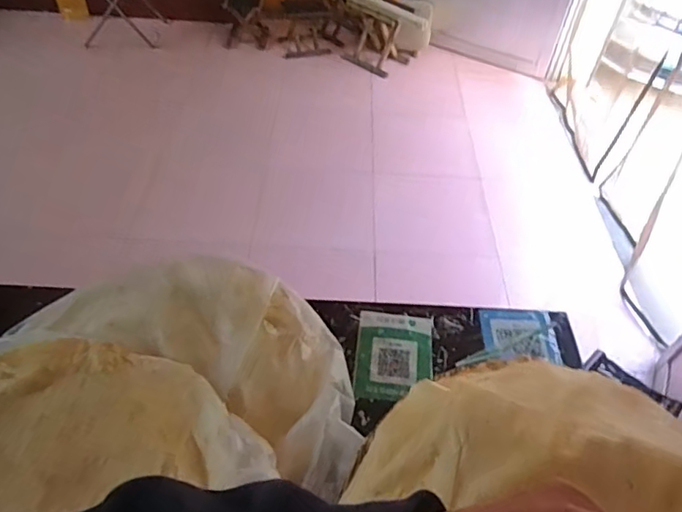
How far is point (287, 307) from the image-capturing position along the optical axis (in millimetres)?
905

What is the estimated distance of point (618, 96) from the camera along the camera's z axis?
7.481 ft

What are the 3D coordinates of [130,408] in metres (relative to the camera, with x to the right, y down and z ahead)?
(-0.304, 0.221, 0.776)

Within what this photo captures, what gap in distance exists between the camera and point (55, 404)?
0.787m

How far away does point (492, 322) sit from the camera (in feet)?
3.307

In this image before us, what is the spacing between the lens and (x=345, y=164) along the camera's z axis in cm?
237.0

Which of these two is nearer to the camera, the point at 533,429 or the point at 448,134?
the point at 533,429

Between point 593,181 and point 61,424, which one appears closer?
point 61,424

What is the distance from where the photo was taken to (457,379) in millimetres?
690

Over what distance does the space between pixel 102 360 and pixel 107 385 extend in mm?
40

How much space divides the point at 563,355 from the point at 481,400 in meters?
0.392

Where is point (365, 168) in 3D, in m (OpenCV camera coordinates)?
(0.111, -0.396, 2.431)

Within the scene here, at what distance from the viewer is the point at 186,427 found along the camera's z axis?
2.438 ft

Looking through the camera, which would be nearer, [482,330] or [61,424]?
[61,424]

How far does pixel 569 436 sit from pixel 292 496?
40.8cm

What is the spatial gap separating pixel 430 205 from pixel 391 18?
1028mm

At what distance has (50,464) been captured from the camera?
74.1 centimetres

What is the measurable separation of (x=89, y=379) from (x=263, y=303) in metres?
0.286

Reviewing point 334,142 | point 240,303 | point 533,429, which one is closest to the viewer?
point 533,429

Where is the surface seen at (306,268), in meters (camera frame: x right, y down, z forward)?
(-0.134, 0.047, 2.075)

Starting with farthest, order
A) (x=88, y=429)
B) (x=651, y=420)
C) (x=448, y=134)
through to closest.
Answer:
(x=448, y=134)
(x=88, y=429)
(x=651, y=420)

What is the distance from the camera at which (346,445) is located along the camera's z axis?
0.718 metres

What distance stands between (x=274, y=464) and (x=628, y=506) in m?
0.406
